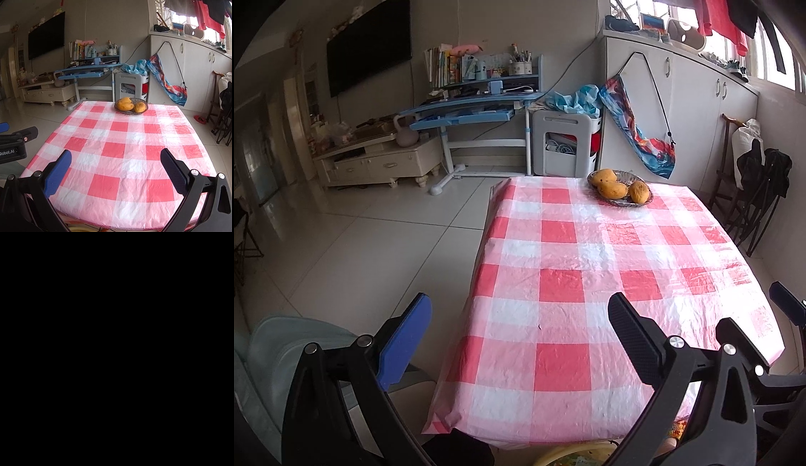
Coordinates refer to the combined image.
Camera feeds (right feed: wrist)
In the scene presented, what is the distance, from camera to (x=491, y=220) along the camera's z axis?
386 mm

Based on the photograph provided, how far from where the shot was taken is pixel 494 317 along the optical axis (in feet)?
0.773

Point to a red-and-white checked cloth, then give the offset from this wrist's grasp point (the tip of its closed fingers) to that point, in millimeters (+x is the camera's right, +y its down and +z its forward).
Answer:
(592, 258), offset (106, 1, 173)

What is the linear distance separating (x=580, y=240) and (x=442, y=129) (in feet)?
4.419

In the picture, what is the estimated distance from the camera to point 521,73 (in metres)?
1.056

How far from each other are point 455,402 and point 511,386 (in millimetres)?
56

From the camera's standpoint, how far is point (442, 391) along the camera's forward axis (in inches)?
6.99

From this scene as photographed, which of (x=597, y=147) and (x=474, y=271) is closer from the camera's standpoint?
(x=474, y=271)

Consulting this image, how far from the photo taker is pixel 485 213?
116.2 cm

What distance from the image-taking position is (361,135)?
1364 mm

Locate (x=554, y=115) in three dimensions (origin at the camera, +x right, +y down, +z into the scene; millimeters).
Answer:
(194, -639, 1072)

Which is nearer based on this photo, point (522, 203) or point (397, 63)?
point (522, 203)

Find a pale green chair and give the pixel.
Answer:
(288, 343)

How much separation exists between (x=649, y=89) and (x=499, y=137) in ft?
3.354

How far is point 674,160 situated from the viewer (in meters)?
1.023

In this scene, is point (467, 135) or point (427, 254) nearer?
point (427, 254)

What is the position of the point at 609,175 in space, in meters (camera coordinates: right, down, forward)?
(0.196, -0.124, 0.436)

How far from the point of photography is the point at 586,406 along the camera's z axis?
0.492ft

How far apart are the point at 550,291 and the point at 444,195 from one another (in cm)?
123.5
